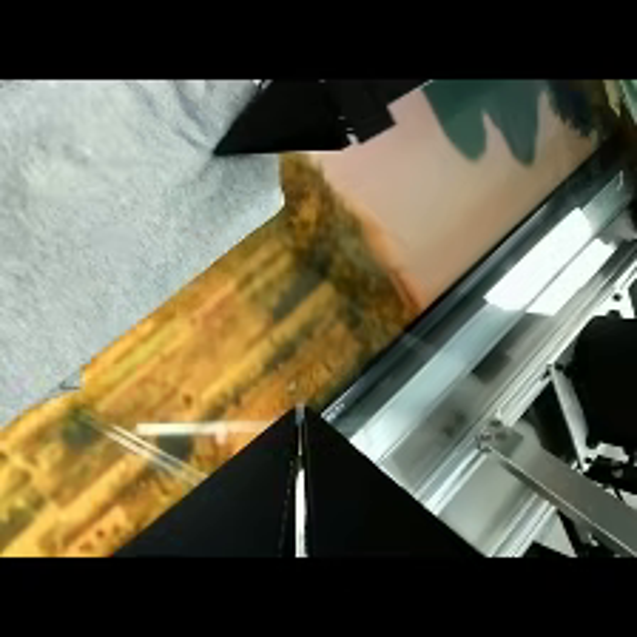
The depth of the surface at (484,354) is 25.3 in.
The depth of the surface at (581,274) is 29.1 in.
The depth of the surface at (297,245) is 19.8 in.
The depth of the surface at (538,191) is 26.7 in.
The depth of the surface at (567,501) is 20.5 in.
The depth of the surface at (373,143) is 20.9 in.
